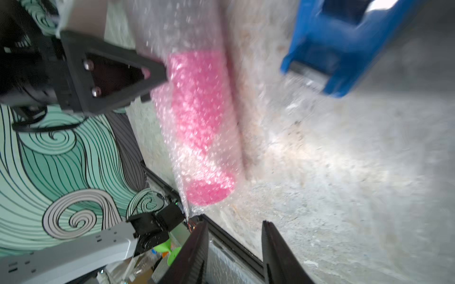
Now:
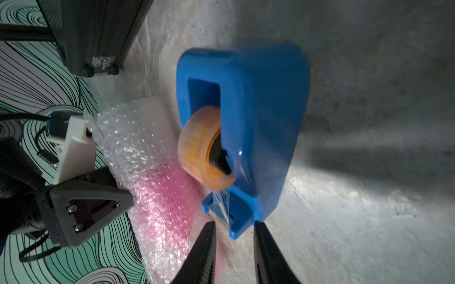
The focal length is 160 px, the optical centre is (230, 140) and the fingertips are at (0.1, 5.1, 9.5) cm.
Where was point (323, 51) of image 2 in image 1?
out of view
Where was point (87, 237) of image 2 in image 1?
[107, 107]
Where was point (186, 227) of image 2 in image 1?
[220, 121]
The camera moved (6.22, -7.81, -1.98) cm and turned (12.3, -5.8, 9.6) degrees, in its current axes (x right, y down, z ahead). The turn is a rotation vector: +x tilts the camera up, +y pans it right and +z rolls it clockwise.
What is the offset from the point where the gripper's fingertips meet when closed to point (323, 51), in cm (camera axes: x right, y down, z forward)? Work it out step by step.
In image 1: out of view, so can't triangulate
Depth by eye ≈ 7.9 cm
Right of the camera ≈ 4.6 cm
Down from the camera ≈ -4.1 cm
Offset = (right, down, depth) - fingertips = (4.6, -4.1, 7.9) - (0.1, 5.1, 9.5) = (4.5, -9.2, -1.6) cm
Between the fingers? no
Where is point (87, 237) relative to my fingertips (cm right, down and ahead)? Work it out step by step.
In image 1: (107, 107)
Lens distortion: small, but non-square pixels can throw off triangulation
Depth by eye ≈ 19.7 cm
Right of the camera ≈ -17.7 cm
Down from the camera ≈ 11.2 cm
Offset = (right, down, depth) - fingertips = (-17.7, 11.2, 19.7) - (0.1, 5.1, 9.5) = (-17.8, 6.1, 10.2) cm
Between the fingers? no
